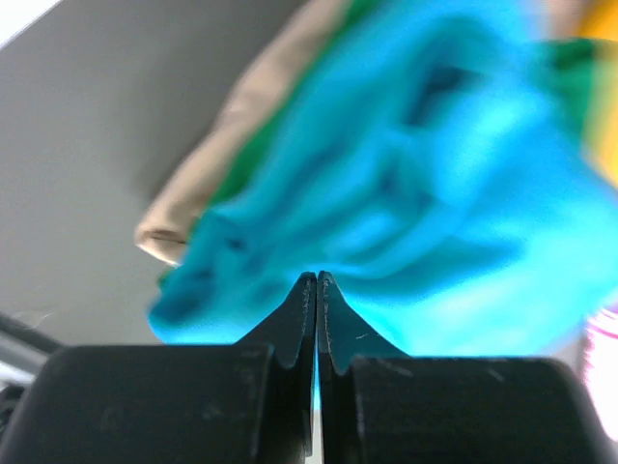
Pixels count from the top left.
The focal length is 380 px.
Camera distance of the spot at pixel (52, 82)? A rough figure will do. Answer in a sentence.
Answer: That's 16 cm.
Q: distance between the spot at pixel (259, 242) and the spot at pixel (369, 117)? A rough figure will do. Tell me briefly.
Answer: ~7 cm
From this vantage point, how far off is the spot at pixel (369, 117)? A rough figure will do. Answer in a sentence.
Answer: Its depth is about 15 cm.
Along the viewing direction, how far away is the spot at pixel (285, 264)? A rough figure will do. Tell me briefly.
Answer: 17 cm.
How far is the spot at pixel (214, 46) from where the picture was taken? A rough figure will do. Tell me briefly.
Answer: Maybe 16 cm.
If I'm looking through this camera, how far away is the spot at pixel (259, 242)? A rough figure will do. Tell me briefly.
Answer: Maybe 17 cm.
